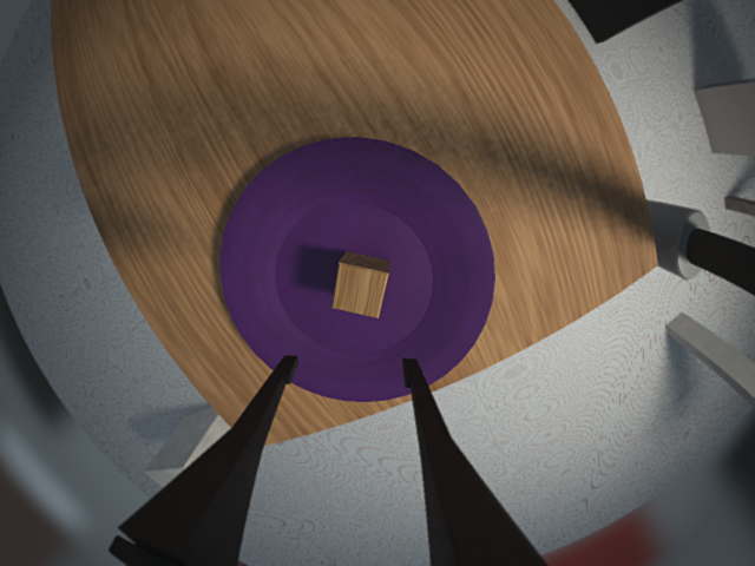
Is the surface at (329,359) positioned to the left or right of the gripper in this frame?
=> Left.
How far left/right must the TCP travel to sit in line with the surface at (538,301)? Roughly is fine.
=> 18 centimetres right.
